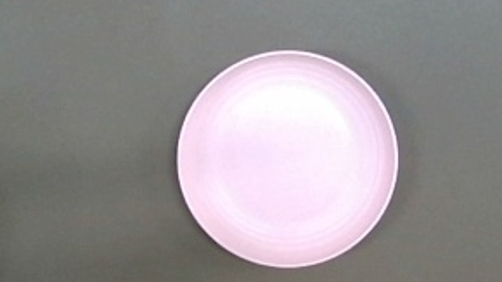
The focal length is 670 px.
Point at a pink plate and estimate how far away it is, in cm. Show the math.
Pixel: (286, 146)
Edges: (179, 159), (397, 159)
Apparent size = 397 - 179 = 218 px
Actual size ~ 19.5 cm
Depth = focal length * actual size / apparent size = 670 * 19.5 / 218 = 59.9 cm
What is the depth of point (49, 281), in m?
0.633
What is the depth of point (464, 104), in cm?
61.8
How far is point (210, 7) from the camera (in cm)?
60.3
